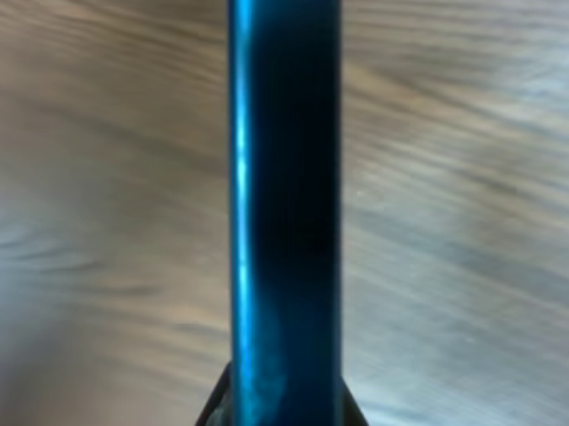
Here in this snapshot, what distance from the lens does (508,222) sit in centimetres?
25.3

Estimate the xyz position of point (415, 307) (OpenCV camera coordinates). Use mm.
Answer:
(68, 49, 275)

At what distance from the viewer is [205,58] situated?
0.315 metres

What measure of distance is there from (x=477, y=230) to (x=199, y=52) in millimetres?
187

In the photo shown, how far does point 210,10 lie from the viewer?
31.2cm

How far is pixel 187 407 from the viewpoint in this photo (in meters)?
0.340

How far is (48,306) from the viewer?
38.4 centimetres

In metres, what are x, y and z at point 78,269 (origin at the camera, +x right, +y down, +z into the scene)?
(-0.139, 0.039, 0.369)

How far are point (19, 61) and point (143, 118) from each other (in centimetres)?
11.7

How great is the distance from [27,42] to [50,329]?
203mm

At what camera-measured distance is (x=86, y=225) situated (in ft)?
1.193

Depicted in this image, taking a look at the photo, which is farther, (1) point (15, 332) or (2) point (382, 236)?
(1) point (15, 332)

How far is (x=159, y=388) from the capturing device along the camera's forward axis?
1.141 feet

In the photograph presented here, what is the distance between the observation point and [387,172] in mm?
276

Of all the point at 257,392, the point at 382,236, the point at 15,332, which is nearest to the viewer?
the point at 257,392

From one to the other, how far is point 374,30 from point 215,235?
14.7 centimetres

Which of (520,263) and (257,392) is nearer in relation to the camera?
(257,392)

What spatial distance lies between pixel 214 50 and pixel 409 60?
11.5 cm

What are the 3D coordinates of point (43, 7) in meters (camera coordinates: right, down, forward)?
(-0.165, -0.141, 0.366)

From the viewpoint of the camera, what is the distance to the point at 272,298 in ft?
0.191

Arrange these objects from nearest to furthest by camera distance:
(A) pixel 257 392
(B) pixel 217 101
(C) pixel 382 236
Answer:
(A) pixel 257 392 < (C) pixel 382 236 < (B) pixel 217 101

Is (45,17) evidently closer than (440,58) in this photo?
No

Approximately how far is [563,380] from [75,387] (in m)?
0.307
